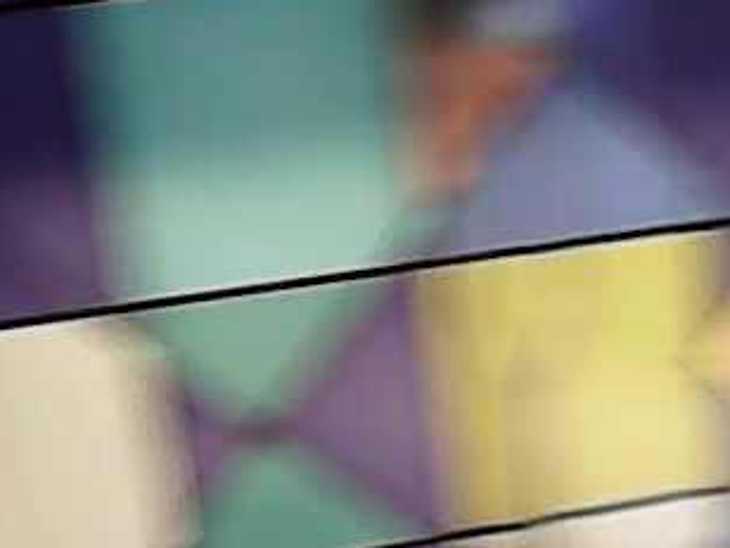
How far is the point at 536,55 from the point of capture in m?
0.298

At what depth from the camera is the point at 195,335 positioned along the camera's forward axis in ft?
0.983

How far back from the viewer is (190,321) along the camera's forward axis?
11.75 inches

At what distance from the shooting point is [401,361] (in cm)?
31.1

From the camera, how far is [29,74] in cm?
27.7

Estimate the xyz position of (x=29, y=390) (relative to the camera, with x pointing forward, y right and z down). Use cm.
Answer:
(29.6, -6.4, 2.2)

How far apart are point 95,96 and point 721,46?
0.122m

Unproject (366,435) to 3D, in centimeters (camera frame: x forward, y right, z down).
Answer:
(31.4, 0.0, 3.3)

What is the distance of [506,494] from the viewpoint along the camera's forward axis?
32.6 centimetres

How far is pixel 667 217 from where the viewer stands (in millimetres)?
315

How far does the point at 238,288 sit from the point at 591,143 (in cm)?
7.5

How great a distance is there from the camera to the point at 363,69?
29.1 centimetres

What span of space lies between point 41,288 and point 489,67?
0.094 meters

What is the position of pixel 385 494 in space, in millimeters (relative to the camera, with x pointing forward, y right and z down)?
(319, 4, 45)

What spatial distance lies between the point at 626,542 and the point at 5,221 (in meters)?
0.150

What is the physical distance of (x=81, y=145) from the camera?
0.928ft

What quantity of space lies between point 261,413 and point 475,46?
83mm

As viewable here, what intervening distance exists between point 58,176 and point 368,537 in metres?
0.099
